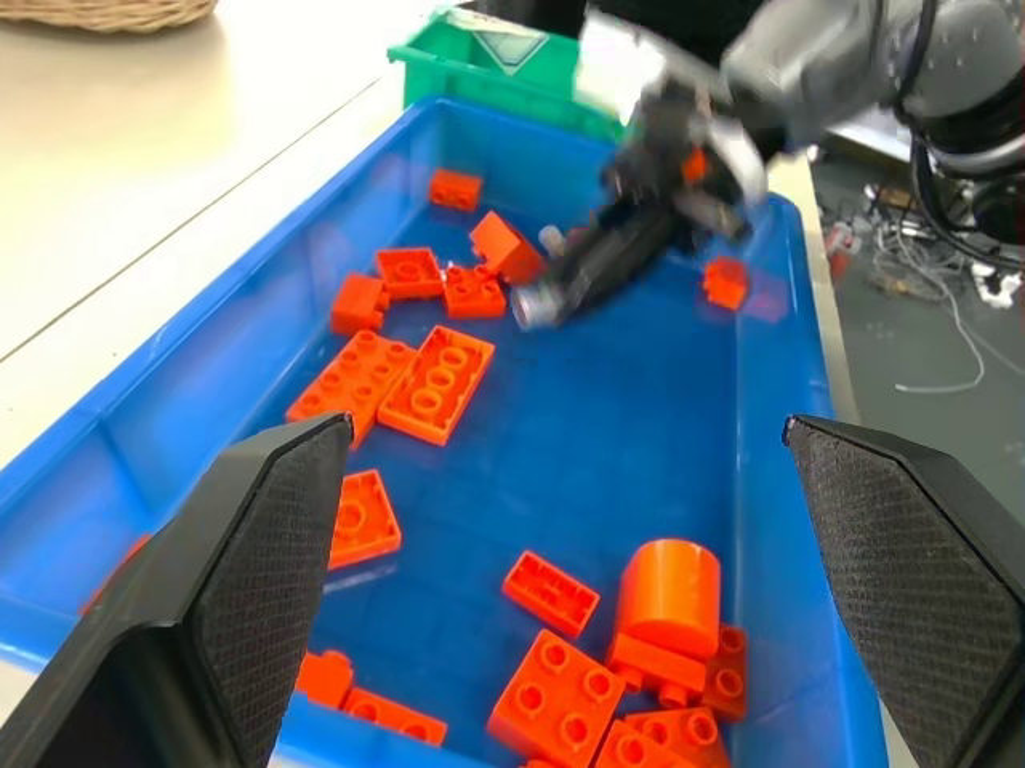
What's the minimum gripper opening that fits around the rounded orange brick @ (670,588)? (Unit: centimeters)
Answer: 3.3cm.
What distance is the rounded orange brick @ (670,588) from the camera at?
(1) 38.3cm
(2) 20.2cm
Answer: 2
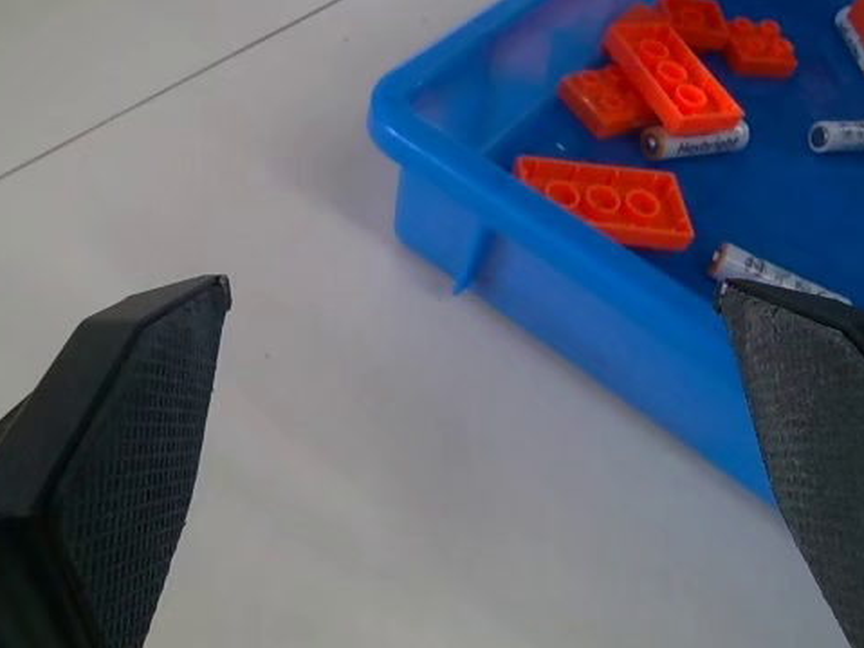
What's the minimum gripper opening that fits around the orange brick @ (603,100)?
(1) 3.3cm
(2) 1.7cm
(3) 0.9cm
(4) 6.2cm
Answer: 1
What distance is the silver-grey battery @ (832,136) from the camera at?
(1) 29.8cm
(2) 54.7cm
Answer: 1
